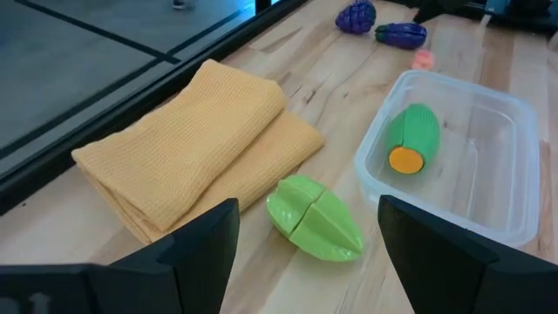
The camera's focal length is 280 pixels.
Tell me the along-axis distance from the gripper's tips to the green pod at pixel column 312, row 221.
7.7 cm more.
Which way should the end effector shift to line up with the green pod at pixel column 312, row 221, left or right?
Right, no doubt.
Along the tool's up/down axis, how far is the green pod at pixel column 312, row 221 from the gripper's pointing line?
I'd say 5.4 cm down.
